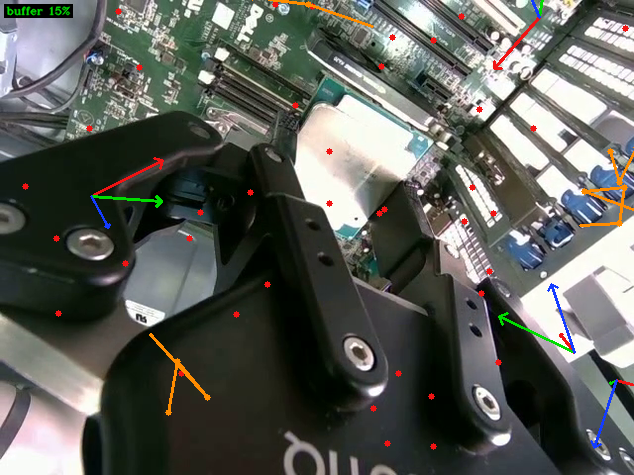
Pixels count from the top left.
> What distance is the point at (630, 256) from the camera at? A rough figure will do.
42 cm
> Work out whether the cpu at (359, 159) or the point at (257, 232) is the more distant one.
The cpu at (359, 159)
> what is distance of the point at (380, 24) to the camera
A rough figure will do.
27 cm
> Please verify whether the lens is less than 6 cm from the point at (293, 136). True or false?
False
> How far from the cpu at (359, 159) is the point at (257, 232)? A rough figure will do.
6 cm
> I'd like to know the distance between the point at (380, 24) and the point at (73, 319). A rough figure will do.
27 cm
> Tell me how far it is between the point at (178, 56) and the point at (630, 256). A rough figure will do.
49 cm
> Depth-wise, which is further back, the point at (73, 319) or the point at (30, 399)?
The point at (30, 399)
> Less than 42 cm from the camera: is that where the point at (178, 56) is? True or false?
True
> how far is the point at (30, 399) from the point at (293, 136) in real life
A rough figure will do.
48 cm
